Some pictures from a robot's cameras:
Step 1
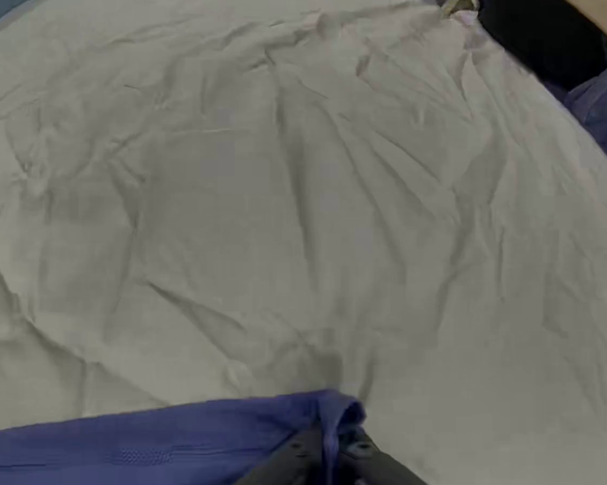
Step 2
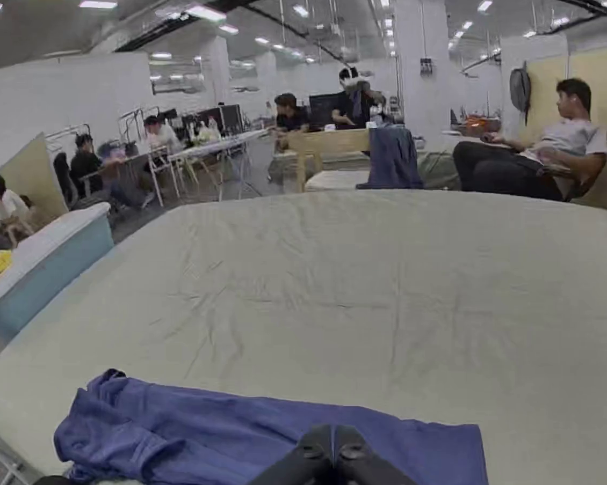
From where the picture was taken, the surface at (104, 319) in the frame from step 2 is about 61 centimeters away.
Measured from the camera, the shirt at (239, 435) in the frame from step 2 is 30 centimeters away.
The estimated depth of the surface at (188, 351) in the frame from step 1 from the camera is 11 centimeters.
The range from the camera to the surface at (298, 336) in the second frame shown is 47 centimeters.
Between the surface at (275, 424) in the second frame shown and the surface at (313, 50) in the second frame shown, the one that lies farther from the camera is the surface at (313, 50) in the second frame shown.
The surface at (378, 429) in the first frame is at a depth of 10 centimeters.
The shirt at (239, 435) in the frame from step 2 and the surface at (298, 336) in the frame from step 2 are 19 centimeters apart.
